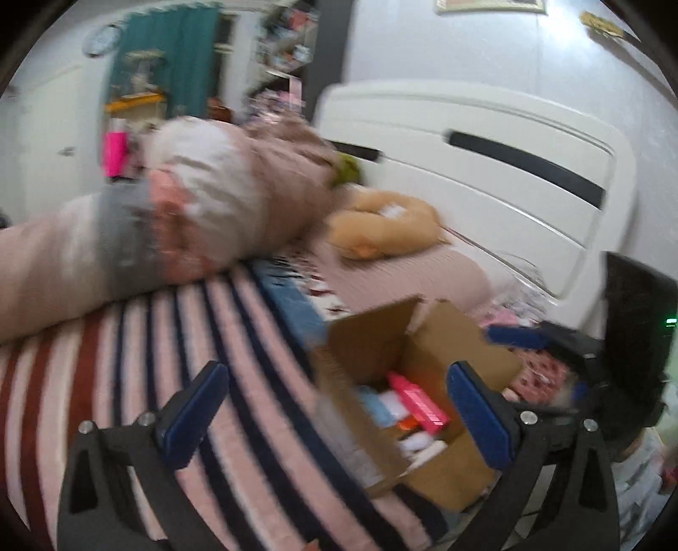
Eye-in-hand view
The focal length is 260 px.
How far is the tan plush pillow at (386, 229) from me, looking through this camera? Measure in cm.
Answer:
55.4 centimeters
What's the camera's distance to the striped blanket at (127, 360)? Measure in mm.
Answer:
340 millimeters
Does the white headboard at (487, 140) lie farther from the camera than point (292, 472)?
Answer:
yep
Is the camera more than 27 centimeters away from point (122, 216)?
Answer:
yep
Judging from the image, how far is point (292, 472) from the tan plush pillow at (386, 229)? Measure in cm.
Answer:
49.0 centimeters
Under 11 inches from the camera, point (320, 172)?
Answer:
nope
